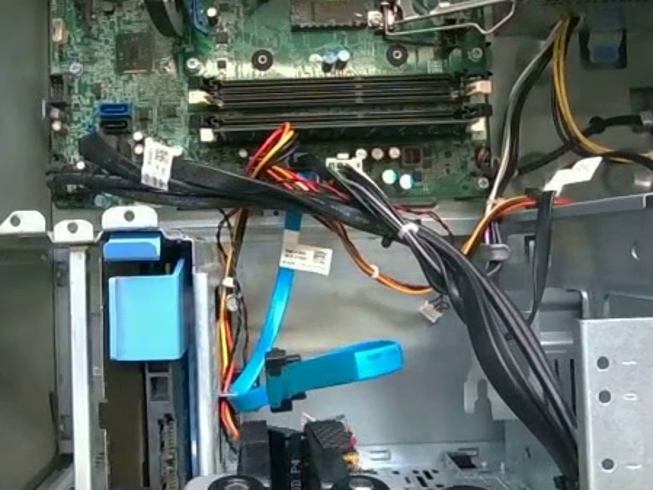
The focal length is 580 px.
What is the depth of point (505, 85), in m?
0.33
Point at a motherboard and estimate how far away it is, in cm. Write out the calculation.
Position in the image: (230, 5)
Edges: (49, 32), (487, 38)
Span in pixels = √((487 − 49)² + (38 − 32)²) = 438 px
Actual span ≈ 24.5 cm
Depth = focal length × actual span / span in pixels = 580 × 24.5 / 438 = 32.4 cm
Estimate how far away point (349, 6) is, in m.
0.32
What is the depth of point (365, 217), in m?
0.26
